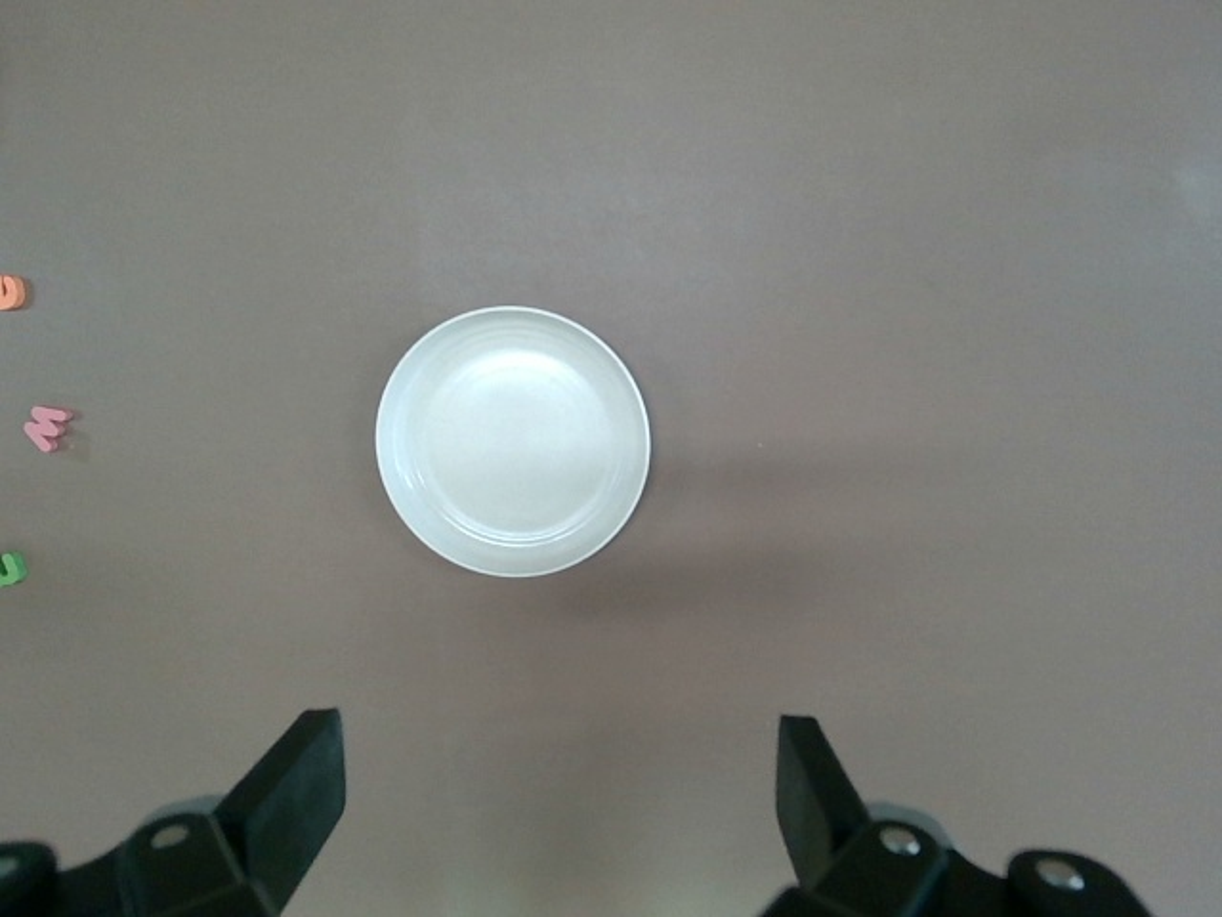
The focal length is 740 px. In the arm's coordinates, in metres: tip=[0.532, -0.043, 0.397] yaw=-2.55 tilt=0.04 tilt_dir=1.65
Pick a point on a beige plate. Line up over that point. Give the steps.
Beige plate: at (514, 442)
Going straight down, the gripper lands at: (606, 463)
Offset right in the image ≈ -0.069 m
Offset up in the image ≈ 0.016 m
Image right, in the arm's axes = (cos(yaw), sin(yaw)) = (cos(-2.55), sin(-2.55)) = (-0.830, -0.558)
Image up, in the arm's axes = (-sin(yaw), cos(yaw)) = (0.558, -0.830)
Move = offset right * image right + offset up * image up = -0.069 * (-0.830, -0.558) + 0.016 * (0.558, -0.830) = (0.066, 0.025) m
New position = tip + move = (0.532, -0.043) + (0.066, 0.025) = (0.598, -0.018) m
Distance to move = sqrt(0.066^2 + 0.025^2) = 0.071 m
Lined up before moving (within 0.02 m)? 0.071 >= 0.02, so no
